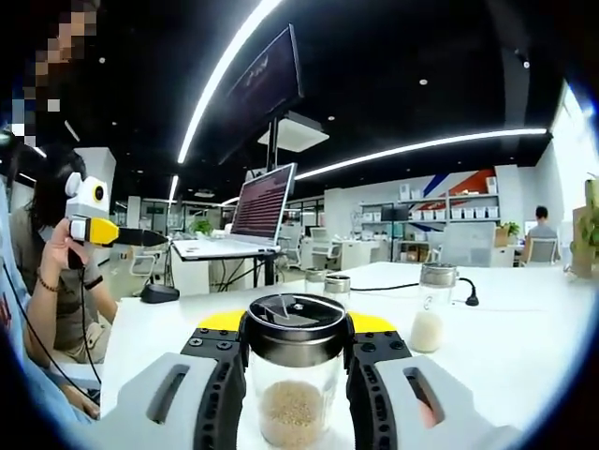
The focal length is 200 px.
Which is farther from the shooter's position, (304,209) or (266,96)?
(304,209)

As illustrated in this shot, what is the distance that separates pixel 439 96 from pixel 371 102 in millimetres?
1102

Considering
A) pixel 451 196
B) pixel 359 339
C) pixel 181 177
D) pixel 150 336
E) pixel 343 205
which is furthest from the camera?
pixel 343 205

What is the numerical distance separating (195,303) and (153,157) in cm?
495.5

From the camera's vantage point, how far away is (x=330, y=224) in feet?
18.932

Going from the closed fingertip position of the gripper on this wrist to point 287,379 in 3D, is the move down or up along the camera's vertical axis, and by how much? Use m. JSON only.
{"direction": "down", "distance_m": 0.024}

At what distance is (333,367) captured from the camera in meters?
0.085

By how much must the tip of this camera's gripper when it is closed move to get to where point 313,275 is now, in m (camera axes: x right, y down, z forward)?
(0.018, 0.045, 0.254)

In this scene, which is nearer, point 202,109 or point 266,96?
point 266,96

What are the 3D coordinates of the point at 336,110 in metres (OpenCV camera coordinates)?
(0.592, -1.763, 2.649)

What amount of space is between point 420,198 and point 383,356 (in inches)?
222.33

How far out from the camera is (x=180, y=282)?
5.274 feet

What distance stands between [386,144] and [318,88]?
2131mm

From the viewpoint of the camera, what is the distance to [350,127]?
311.9cm

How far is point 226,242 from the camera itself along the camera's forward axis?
64.1cm

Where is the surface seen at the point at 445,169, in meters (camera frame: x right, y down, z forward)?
(3.890, -1.458, 4.015)

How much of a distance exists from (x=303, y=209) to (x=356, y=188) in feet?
5.611

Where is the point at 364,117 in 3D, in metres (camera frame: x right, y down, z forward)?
(1.089, -1.748, 2.771)

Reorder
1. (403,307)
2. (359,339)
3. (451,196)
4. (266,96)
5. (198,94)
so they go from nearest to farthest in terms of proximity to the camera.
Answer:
(359,339)
(403,307)
(266,96)
(198,94)
(451,196)

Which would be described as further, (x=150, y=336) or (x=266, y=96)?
(x=266, y=96)

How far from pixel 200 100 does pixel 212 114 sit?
0.690m

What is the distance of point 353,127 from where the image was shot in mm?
3139

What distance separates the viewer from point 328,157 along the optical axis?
4427mm

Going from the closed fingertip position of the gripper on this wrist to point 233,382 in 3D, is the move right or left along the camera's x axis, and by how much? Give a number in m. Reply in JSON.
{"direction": "left", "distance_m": 0.034}

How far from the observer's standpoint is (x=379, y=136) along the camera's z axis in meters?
3.310

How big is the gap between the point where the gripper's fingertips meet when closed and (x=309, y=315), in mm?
32

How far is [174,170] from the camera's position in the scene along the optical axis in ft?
13.876
